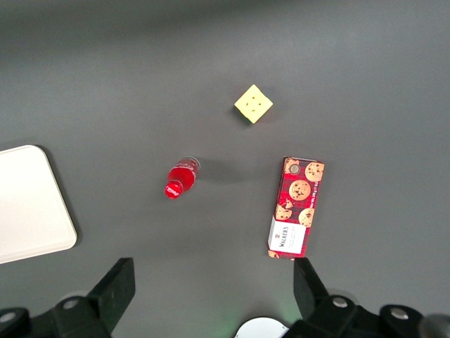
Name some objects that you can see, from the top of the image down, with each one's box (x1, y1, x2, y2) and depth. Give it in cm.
- yellow sponge: [235, 84, 273, 123]; 54.5 cm
- white tray: [0, 145, 77, 263]; 66.1 cm
- red bottle: [165, 156, 200, 199]; 49.0 cm
- red cookie box: [268, 157, 324, 260]; 59.5 cm

